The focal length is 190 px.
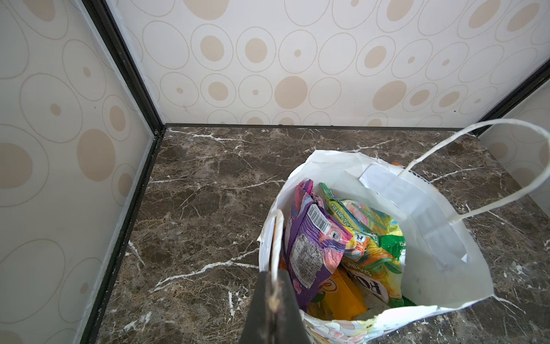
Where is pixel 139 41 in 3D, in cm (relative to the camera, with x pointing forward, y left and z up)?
(46.5, 32.3, 29.5)

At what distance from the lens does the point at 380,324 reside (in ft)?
0.518

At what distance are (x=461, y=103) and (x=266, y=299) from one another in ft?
3.116

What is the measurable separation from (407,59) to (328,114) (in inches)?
10.06

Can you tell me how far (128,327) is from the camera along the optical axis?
1.111 ft

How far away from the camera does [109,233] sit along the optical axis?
448 millimetres

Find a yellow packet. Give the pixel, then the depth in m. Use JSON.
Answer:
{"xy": [345, 294], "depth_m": 0.254}

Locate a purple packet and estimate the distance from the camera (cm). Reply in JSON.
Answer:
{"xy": [312, 244], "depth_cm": 23.6}

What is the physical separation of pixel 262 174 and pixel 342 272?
33.0cm

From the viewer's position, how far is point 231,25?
45.7 centimetres

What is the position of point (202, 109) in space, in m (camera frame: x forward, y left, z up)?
(0.626, 0.231, 0.188)

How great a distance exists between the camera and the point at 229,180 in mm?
524

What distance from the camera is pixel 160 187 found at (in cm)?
49.4

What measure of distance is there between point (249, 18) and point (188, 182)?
404 mm

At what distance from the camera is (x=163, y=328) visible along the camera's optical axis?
0.342 metres

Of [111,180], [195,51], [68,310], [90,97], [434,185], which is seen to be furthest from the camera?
[434,185]

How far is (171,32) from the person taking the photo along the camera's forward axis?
457 millimetres

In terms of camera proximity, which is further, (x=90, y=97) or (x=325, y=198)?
(x=90, y=97)

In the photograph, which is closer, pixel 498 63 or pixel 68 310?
pixel 68 310
